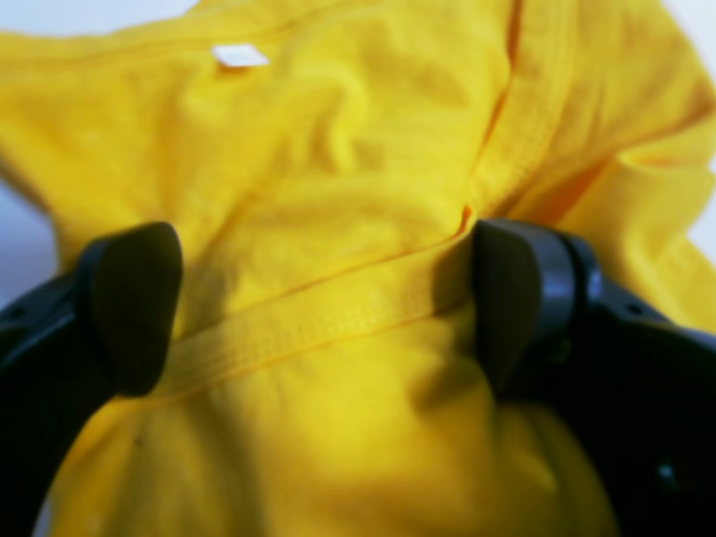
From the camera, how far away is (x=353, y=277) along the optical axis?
0.095 metres

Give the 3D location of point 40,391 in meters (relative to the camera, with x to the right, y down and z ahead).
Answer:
(-0.049, 0.019, 0.059)

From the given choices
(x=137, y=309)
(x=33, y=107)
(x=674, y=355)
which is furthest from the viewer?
(x=33, y=107)

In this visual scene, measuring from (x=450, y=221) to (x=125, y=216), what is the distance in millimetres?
87

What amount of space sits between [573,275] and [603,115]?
2.84 inches

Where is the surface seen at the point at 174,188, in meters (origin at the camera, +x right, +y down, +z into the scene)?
(-0.050, -0.022, 0.108)

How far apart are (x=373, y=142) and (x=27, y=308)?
0.085 metres

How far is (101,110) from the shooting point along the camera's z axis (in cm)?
11.4

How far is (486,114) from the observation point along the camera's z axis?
0.385 feet

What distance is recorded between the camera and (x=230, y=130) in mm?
109

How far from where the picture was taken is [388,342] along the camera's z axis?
9.3 cm

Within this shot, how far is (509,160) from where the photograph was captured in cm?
11.5

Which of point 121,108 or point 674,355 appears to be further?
point 121,108

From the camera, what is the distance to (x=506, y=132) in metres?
0.117

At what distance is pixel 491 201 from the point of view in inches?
4.41

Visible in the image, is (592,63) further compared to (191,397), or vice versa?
(592,63)

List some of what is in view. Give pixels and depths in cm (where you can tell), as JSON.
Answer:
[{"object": "T-shirt", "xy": [325, 187], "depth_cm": 10.4}, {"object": "small white label", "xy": [239, 55]}]

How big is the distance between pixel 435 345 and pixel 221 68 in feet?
0.323
